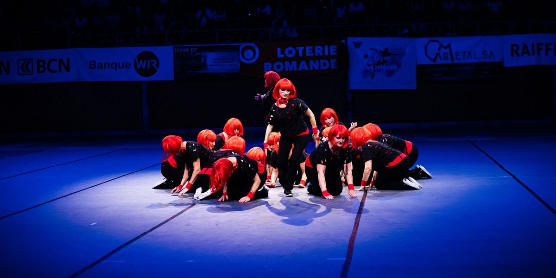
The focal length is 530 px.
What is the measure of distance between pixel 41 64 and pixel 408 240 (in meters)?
17.2

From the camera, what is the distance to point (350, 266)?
4473 mm

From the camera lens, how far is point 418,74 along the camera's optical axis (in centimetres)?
1839

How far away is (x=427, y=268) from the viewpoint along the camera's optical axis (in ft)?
14.3

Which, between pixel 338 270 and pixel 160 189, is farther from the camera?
pixel 160 189

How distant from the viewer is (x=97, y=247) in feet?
17.2

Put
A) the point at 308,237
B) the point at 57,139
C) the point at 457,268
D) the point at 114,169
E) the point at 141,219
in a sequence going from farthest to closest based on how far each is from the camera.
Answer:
1. the point at 57,139
2. the point at 114,169
3. the point at 141,219
4. the point at 308,237
5. the point at 457,268

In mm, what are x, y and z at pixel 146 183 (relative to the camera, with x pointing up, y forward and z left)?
(-755, 9031, 2227)

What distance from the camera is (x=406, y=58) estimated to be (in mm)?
18125

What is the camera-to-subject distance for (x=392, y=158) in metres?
7.79

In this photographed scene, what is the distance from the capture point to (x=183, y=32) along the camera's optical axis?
1877 cm

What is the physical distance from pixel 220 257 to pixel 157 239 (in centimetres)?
97

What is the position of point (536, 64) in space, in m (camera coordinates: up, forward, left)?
(2.50, 17.84, -8.62)

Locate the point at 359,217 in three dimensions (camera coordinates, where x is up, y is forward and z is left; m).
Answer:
(-0.91, 6.17, -0.94)

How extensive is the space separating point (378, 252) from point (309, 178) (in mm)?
2804

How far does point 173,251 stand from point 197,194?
2543mm

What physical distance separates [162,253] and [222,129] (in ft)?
46.9

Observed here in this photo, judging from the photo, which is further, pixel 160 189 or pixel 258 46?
pixel 258 46

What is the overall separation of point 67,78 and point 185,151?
522 inches

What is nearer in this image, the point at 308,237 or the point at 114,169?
the point at 308,237

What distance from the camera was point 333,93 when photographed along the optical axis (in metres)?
18.7

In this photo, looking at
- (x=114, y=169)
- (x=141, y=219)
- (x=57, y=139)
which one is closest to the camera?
(x=141, y=219)

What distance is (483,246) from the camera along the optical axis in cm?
493
